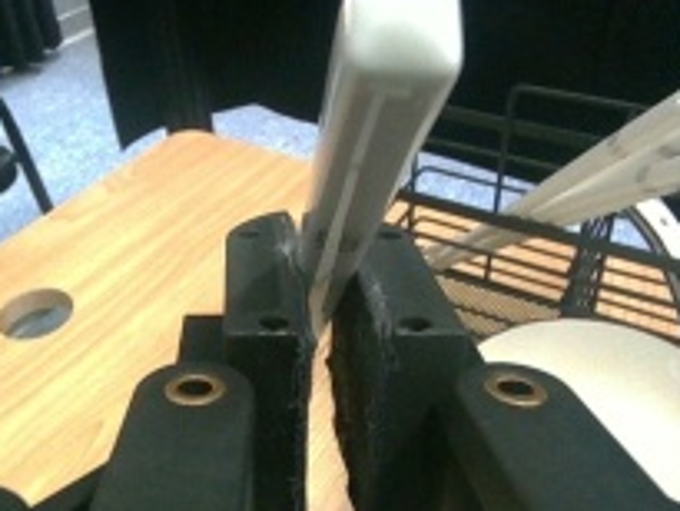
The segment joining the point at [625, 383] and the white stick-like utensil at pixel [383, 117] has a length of 0.252 m.
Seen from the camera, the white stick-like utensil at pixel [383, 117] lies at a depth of 0.062 m.
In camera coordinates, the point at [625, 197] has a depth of 0.246 m.
